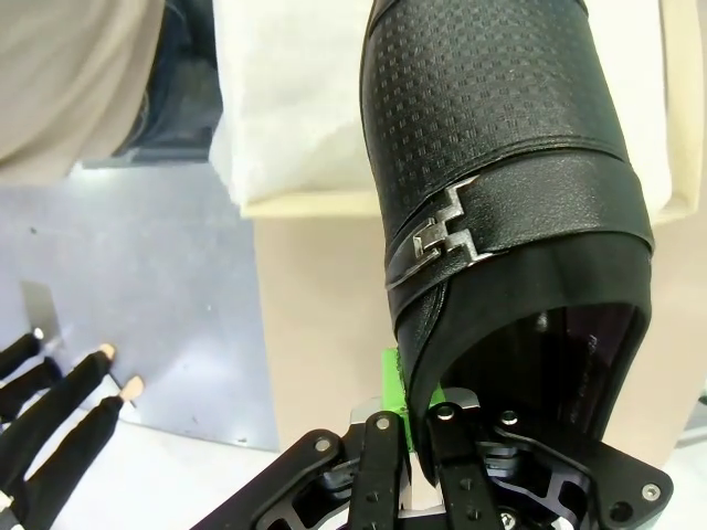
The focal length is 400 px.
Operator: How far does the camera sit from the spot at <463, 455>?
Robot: 9.3 cm
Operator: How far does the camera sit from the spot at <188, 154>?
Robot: 105.8 cm
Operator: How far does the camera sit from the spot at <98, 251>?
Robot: 141.5 cm
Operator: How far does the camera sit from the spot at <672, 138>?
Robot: 29.5 cm
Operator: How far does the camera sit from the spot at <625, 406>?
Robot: 41.6 cm
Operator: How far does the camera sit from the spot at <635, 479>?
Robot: 7.4 cm
